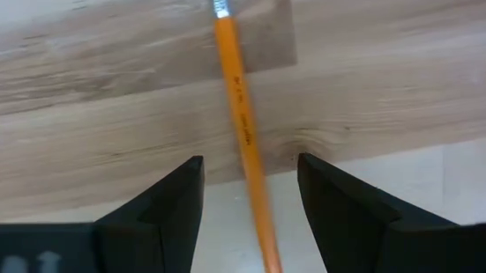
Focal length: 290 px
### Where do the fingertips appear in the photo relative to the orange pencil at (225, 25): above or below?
below

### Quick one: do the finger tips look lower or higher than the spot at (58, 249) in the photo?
higher

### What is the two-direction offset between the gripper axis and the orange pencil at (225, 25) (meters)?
left: 0.010 / up: 0.052

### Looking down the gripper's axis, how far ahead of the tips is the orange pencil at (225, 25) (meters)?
0.010

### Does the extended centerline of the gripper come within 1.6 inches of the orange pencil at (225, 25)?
nope

